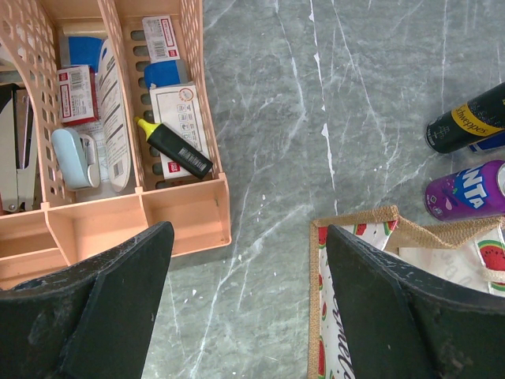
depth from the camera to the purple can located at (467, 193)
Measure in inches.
Roughly 14.9 inches.
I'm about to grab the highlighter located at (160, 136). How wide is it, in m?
Roughly 0.025 metres.
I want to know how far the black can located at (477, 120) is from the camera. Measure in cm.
Roughly 38.9 centimetres.
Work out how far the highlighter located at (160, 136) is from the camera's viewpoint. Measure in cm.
Roughly 33.7 centimetres.
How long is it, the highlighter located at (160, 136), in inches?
Roughly 3.9 inches.
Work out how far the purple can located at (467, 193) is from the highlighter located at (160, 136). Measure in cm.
Roughly 37.5 centimetres.
